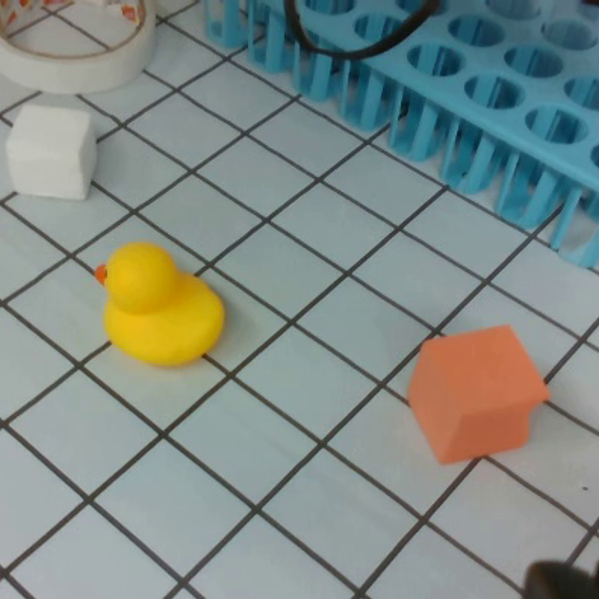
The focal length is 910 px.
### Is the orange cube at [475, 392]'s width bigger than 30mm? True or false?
true

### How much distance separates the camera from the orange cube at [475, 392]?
approx. 33.3cm

